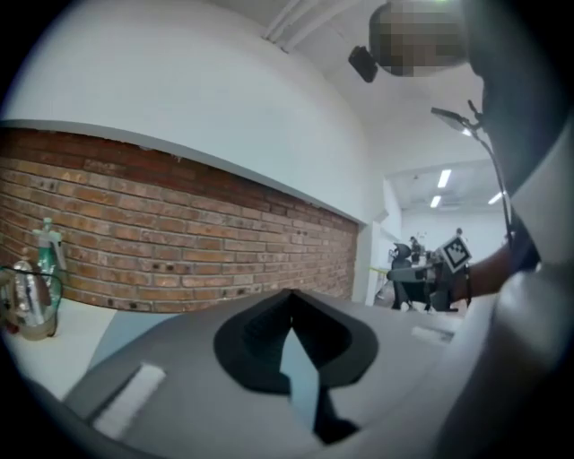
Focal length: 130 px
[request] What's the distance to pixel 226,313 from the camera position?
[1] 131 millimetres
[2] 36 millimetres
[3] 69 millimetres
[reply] [3] 69 millimetres
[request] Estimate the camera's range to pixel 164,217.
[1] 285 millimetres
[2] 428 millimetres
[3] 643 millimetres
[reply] [2] 428 millimetres
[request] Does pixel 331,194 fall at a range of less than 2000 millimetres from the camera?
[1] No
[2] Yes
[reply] [2] Yes
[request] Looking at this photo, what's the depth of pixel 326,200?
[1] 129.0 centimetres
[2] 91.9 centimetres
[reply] [2] 91.9 centimetres
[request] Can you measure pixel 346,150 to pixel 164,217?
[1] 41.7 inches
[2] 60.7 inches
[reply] [2] 60.7 inches
